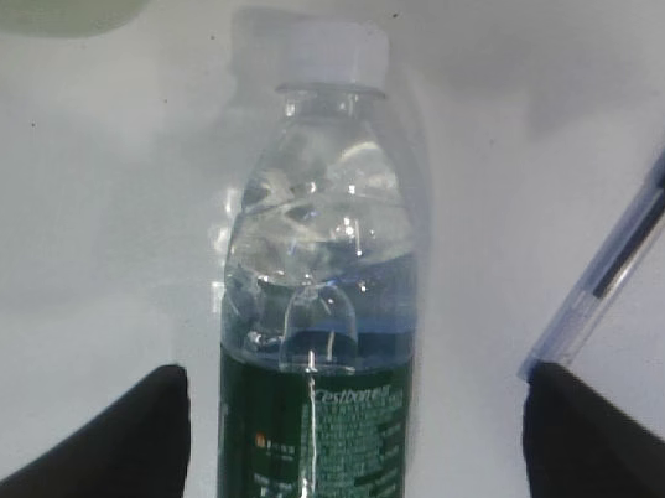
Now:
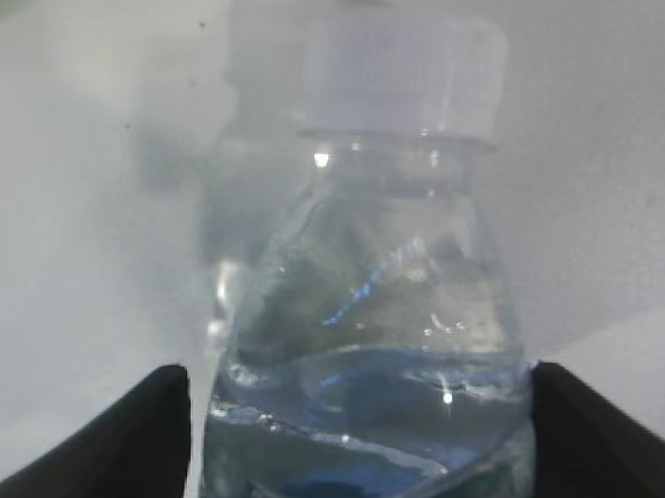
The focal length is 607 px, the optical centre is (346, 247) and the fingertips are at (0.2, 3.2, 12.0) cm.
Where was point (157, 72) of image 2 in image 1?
[185, 67]
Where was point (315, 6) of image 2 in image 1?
[279, 23]
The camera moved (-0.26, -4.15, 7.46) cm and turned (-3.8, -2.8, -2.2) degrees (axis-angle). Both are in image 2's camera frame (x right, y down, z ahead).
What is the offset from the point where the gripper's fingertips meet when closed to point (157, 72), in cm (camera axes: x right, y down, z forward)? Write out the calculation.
Match in image 1: (185, 67)
Lens distortion: small
Without the rotation = (185, 67) rotated by (3.8, 2.8, 2.2) degrees = (221, 19)
Shift in x = 221 − 157 = 64 px
Pixels from centre = 221 − 346 = -125 px
Depth = (focal length × move right − pixels from centre × move ahead) ÷ shift = (607 × (-0.26) − (-125) × 7.46) ÷ 64 = (-157.82 − (-932.5)) ÷ 64 = 774.68 ÷ 64 = 12.1 cm
Right of the camera = (x − centre x) × depth ÷ focal length = (157 − 346) × 12.1 ÷ 607 = -3.8 cm
Down from the camera = (y − centre y) × depth ÷ focal length = (72 − 247) × 12.1 ÷ 607 = -3.5 cm
From the fingertips = (right, down, depth) − fingertips = (-3.8, -3.5, 12.1) − (0.2, 3.2, 12.0) = (-4.0, -6.7, 0.1) cm
Between the fingers? no
